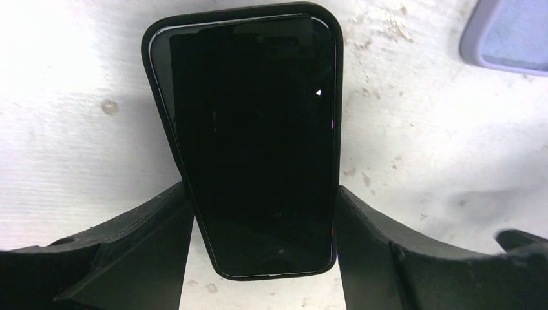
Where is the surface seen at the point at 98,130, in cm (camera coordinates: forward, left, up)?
(12.4, 7.8, 1.3)

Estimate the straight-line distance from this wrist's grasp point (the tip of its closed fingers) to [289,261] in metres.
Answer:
0.045

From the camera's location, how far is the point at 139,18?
0.106m

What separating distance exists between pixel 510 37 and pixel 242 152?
0.159m

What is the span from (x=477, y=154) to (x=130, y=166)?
8.99 inches

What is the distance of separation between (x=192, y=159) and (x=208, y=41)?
0.050 meters

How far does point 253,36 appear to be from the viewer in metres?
0.101

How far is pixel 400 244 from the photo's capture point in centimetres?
7.3

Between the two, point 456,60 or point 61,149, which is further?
point 456,60

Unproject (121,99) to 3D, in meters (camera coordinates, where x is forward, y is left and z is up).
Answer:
(0.119, 0.065, 0.025)

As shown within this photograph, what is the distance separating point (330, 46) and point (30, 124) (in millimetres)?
127

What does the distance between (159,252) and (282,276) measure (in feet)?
0.285

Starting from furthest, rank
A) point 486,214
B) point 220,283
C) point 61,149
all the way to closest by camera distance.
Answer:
point 486,214 → point 220,283 → point 61,149

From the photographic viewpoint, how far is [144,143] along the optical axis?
132mm

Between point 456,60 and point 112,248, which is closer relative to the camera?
point 112,248

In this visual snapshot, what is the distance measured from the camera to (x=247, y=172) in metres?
0.128

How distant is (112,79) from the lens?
11.4 centimetres

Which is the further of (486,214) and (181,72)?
(486,214)

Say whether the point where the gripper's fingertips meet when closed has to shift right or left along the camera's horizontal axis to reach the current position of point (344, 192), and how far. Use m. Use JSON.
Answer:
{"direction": "right", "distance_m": 0.038}

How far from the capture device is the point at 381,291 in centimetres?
7.8

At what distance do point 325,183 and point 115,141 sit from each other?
100mm

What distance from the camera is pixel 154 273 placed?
3.81 inches

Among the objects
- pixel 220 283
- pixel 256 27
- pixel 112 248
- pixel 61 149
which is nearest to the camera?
pixel 112 248

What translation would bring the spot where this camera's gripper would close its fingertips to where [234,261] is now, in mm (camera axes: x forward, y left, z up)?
(6, 16, -41)

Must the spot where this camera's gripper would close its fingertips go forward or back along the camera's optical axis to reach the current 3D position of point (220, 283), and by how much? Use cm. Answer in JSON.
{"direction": "forward", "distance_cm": 5.3}

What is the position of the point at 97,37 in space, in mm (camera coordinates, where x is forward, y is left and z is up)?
(105, 67, 46)

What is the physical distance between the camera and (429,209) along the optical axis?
0.221 meters
